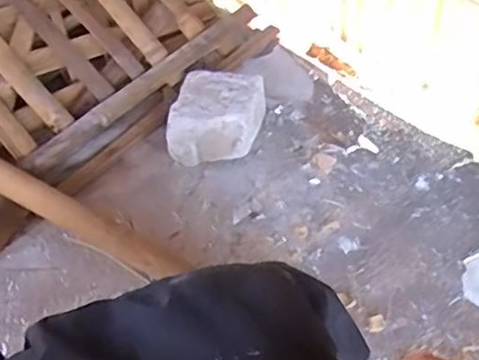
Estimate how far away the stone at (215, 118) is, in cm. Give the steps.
Edge pixels: (166, 118), (263, 118)
Physical size: about 13.9 cm
Apparent size = 263 - 166 = 97 px
Focal length: about 620 px
Distance from the camera = focal length * physical size / apparent size = 620 * 13.9 / 97 = 88.8 cm
